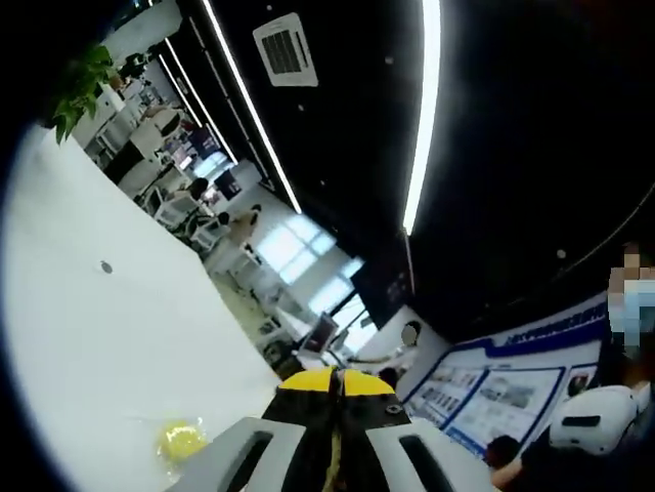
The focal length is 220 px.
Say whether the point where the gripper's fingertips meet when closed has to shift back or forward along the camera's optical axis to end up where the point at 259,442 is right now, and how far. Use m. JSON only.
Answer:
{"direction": "back", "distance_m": 0.077}

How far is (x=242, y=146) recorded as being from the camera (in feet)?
16.033

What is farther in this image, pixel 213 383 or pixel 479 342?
pixel 479 342

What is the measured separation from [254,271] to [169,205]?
2861 mm

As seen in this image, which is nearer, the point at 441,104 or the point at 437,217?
the point at 441,104

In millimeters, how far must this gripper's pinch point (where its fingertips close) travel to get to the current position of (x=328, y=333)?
1052

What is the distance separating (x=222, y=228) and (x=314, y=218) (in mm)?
2939

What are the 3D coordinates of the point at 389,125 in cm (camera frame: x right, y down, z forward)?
(55.9, -157.2, 195.0)

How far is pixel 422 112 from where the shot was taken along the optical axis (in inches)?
46.32

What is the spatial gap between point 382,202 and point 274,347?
2.536 meters

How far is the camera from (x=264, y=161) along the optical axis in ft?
15.920

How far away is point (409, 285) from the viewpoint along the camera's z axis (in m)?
1.236

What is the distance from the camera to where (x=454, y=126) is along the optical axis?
4.681ft

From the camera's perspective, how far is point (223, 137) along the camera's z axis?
475.1 centimetres

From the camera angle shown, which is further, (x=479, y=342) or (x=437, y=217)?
(x=479, y=342)

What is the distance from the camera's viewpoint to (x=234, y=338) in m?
0.762

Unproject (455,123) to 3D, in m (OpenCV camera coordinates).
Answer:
(1.048, -1.297, 1.394)

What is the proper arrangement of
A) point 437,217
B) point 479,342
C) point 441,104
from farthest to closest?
point 479,342 → point 437,217 → point 441,104

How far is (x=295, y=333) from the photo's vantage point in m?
2.115

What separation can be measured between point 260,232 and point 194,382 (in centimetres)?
529.5

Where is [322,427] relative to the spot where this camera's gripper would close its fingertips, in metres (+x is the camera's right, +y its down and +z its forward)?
(-0.002, 0.001, -0.068)

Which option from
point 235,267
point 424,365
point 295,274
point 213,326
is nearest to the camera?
point 213,326

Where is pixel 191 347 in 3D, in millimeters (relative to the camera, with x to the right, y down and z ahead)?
(-399, 214, 463)

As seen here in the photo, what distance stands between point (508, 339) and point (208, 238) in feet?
14.363

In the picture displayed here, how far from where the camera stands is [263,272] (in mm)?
4671

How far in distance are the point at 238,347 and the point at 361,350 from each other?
3.924 meters

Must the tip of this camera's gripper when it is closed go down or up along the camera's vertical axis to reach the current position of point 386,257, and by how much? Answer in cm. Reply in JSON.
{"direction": "up", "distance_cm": 10.0}
